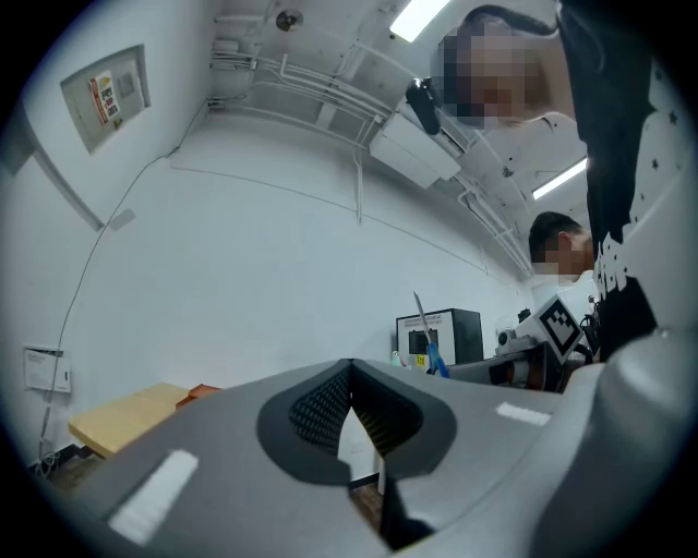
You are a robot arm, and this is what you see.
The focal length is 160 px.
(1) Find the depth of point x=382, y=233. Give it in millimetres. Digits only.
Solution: 1424
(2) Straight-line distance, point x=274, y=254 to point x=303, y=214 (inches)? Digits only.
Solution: 15.6
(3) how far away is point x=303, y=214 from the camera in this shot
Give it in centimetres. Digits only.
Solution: 113.8
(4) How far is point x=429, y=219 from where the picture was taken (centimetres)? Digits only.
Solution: 193.7
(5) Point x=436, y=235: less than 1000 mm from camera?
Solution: no
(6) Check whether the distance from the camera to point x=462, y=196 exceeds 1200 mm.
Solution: yes
